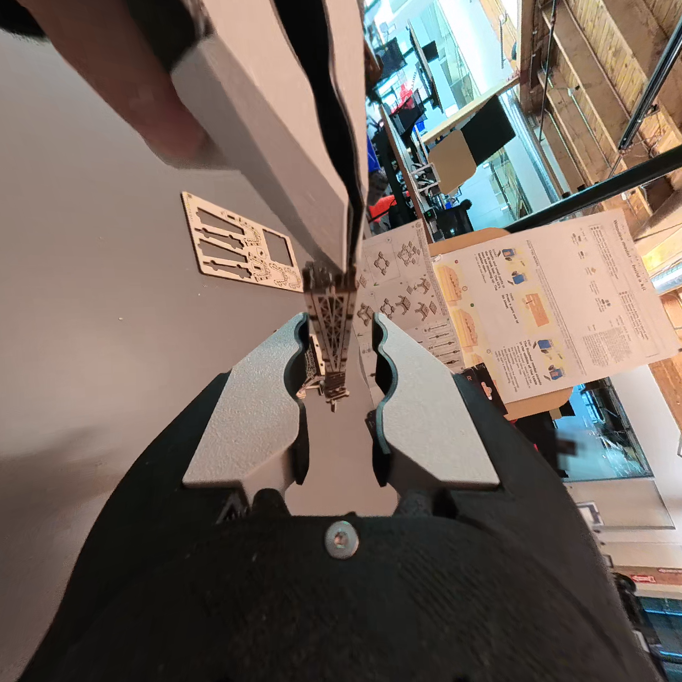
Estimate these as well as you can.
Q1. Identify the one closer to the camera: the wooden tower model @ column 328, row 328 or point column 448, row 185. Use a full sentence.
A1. The wooden tower model @ column 328, row 328 is nearer the lens.

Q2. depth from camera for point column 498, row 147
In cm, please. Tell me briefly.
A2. I'd estimate 163.1 cm.

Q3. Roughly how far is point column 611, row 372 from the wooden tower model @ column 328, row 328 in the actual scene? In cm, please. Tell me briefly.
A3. About 59.6 cm, straight-line.

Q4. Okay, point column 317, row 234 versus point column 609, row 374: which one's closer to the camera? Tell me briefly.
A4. Point column 317, row 234 is in front.

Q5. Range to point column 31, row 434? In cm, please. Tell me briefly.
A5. It's roughly 15.1 cm from the lens.

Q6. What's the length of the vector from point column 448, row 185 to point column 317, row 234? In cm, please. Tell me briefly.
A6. Best guess: 216.3 cm.

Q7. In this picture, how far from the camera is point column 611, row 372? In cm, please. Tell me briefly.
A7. 48.6 cm, roughly.

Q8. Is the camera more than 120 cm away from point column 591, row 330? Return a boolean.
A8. False

